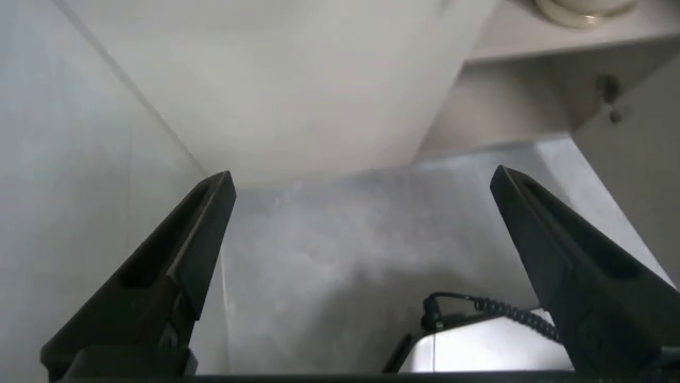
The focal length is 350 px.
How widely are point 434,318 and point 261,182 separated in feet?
1.247

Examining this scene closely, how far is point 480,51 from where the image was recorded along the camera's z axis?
0.448m

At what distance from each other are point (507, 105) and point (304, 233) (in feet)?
1.703

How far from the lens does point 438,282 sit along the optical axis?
74.3cm

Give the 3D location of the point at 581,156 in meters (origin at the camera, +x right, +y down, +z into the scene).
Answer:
(0.600, -0.095, 0.858)

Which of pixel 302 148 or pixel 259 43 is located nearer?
pixel 259 43

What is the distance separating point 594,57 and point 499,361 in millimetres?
595

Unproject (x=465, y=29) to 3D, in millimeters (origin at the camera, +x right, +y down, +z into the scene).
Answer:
(133, -175, 365)

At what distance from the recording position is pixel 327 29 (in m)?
0.323

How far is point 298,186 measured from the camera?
79.2 cm

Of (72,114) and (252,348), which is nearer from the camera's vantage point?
(72,114)

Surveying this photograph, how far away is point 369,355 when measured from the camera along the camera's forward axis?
0.690 m

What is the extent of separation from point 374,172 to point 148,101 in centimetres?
53.6

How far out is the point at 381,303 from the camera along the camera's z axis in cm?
72.3

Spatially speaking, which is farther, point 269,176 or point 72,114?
point 269,176

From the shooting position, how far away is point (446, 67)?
0.429 meters

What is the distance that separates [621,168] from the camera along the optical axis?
66.5cm
